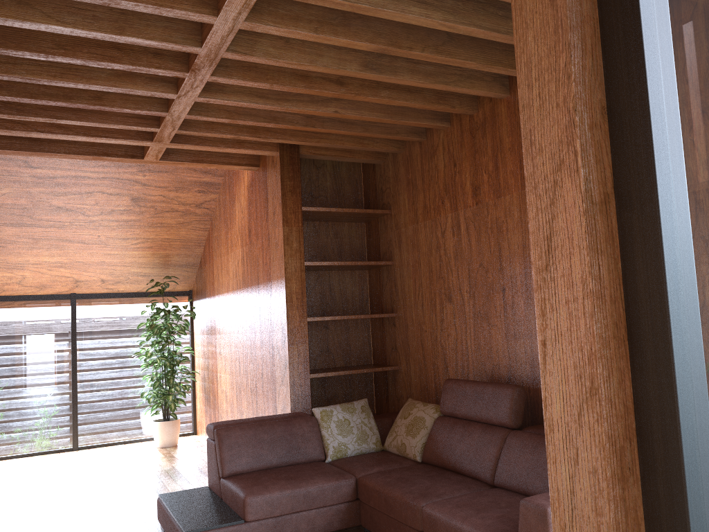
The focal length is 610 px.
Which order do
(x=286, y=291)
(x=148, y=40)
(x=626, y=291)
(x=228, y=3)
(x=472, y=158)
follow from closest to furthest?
(x=626, y=291), (x=228, y=3), (x=148, y=40), (x=472, y=158), (x=286, y=291)

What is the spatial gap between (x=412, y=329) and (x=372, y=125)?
4.61 ft

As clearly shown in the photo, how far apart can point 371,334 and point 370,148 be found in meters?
1.46

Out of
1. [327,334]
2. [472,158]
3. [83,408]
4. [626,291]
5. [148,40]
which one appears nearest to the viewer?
[626,291]

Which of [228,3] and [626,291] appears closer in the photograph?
[626,291]

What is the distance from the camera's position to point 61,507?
160 inches

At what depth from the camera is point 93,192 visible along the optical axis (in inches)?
205

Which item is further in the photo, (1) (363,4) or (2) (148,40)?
(2) (148,40)

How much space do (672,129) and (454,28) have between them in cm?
197

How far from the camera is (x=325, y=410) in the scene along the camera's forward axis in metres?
3.79

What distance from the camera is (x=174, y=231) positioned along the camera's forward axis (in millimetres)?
5889

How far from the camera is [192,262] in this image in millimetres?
6356

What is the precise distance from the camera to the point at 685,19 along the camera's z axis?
2.35ft

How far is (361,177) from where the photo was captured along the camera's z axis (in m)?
4.91

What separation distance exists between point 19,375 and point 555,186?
638 centimetres

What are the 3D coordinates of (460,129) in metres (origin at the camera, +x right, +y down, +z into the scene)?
(0.59, -0.85, 3.74)

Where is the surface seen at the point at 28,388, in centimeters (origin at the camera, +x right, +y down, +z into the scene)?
(-327, 116, 597)

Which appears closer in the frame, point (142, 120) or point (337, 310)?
point (142, 120)

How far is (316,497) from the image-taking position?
3.14 meters

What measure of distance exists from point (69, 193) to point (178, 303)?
1901 millimetres

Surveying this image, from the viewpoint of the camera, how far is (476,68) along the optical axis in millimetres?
2954

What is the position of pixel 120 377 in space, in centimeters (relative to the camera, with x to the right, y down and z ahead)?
(-252, 112, 636)

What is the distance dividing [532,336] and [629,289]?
252 cm
